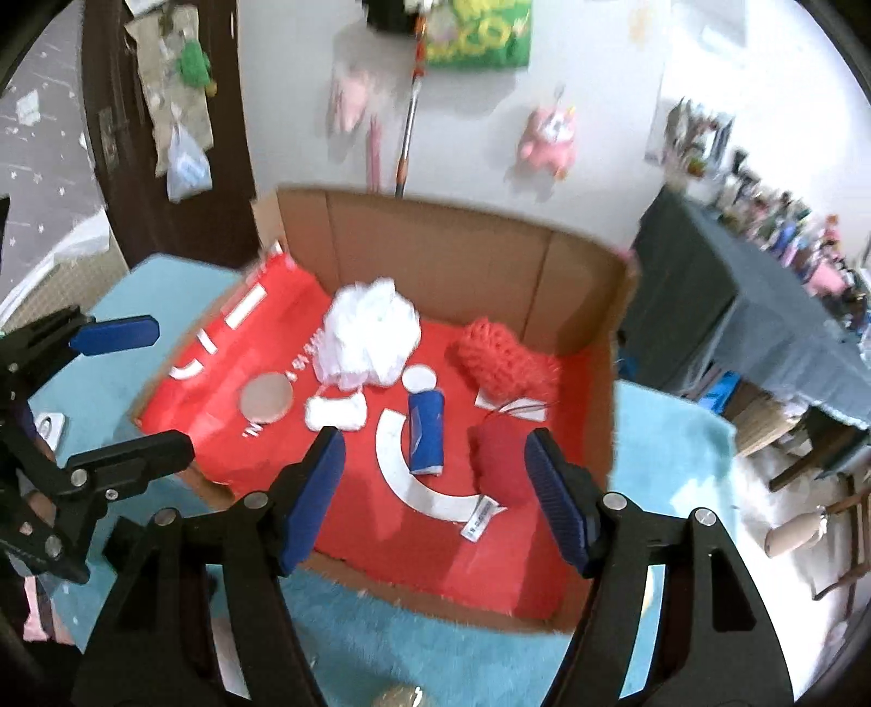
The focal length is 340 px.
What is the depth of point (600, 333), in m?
0.281
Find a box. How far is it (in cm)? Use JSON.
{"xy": [464, 264], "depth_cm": 29.9}
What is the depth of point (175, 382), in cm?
23.8
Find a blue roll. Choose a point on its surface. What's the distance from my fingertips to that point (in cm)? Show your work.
Where the fingertips would meet: at (435, 439), depth ≈ 12.9 cm
Blue roll: at (428, 403), depth ≈ 27.6 cm
Ahead = object depth - fingertip depth = 27.6 - 12.9 = 14.7 cm
Right of the fingertips ≈ -0.5 cm
Down from the fingertips ≈ 1.0 cm
Total distance = √(ahead² + right² + down²) = √(14.7² + (-0.5)² + 1.0²) = 14.7 cm
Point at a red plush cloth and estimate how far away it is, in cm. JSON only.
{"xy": [509, 371], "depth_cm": 26.8}
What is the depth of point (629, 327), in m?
0.996
